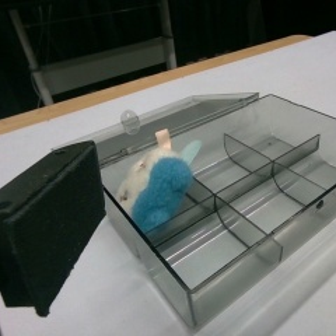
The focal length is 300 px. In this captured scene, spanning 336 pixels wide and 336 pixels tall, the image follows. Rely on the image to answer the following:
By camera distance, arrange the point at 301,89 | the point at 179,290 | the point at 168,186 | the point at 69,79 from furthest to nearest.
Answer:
1. the point at 69,79
2. the point at 301,89
3. the point at 168,186
4. the point at 179,290

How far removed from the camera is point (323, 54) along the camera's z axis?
503 mm

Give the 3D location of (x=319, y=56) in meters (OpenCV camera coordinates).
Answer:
(0.266, -0.196, 0.497)

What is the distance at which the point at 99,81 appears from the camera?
6.555 feet

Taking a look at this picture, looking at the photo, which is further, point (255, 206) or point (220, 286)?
point (255, 206)

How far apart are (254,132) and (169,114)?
11.9 cm

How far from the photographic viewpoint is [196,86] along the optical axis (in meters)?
0.45

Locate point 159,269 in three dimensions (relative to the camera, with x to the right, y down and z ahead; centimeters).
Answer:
(-0.4, 5.3, 16.2)

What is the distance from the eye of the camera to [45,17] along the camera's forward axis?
68.78 inches

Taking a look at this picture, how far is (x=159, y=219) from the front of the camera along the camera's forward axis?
197 millimetres

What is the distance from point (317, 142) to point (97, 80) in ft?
6.18

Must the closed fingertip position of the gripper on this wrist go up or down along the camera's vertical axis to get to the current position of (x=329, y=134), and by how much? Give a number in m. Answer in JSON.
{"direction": "up", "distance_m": 0.030}

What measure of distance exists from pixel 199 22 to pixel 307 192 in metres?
2.22

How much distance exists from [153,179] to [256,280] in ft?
0.29

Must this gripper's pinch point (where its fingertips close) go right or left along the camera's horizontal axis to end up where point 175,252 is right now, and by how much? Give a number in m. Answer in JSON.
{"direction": "left", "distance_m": 0.023}

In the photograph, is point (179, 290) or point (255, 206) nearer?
point (179, 290)

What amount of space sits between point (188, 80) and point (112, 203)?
12.78 inches

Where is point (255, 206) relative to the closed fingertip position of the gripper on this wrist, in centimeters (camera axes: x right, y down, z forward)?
(3.9, 2.7, 11.7)

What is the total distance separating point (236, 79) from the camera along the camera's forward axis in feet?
1.48

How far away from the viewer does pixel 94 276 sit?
203 millimetres

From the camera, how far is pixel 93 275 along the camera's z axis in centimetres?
20.4

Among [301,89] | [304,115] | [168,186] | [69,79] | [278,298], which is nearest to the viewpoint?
[278,298]

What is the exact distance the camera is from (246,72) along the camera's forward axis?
47.1cm

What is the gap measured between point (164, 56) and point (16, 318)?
6.853 feet

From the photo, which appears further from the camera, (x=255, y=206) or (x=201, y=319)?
(x=255, y=206)

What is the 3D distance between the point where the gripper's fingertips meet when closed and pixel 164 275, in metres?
0.07

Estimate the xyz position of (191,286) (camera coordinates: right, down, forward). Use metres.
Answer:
(0.014, 0.070, 0.180)
